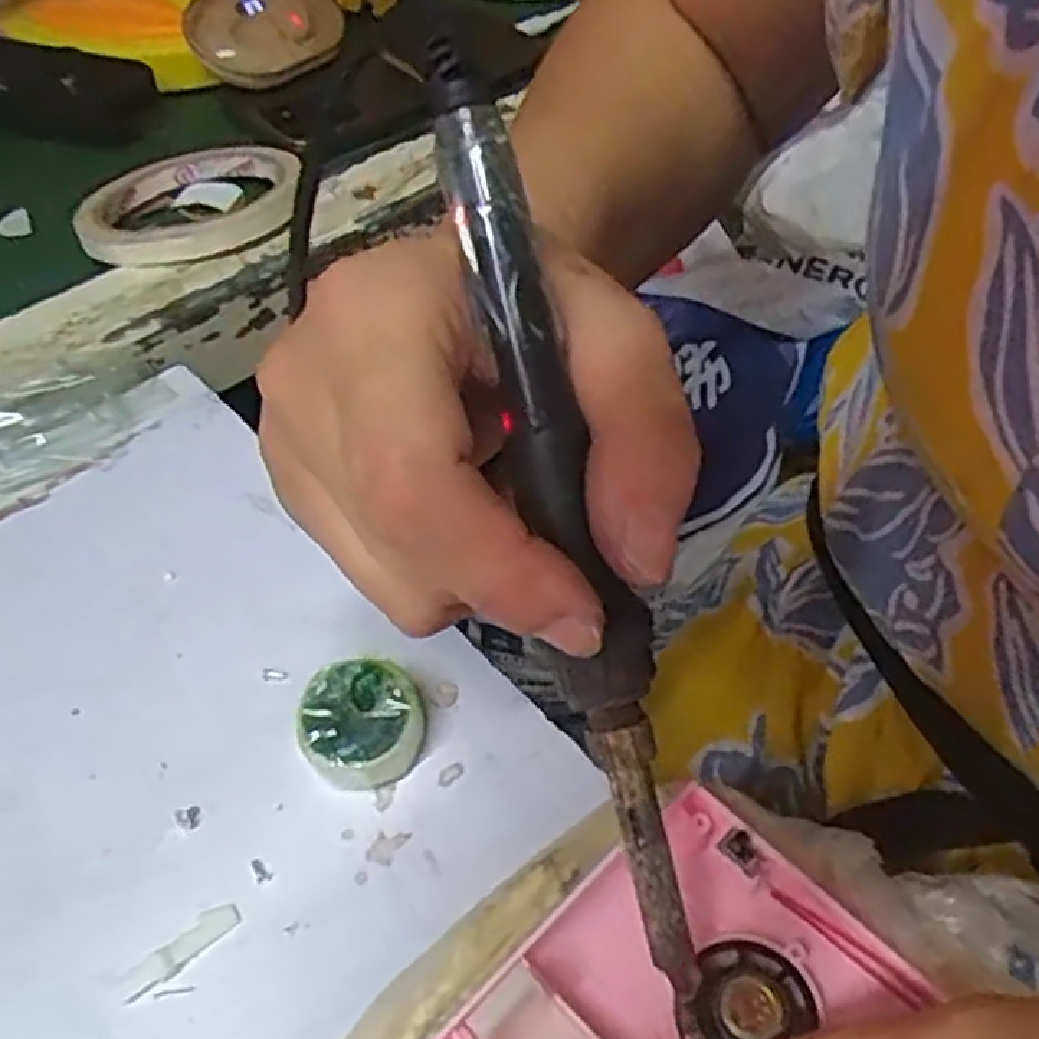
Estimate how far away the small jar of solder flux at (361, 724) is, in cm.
27.0
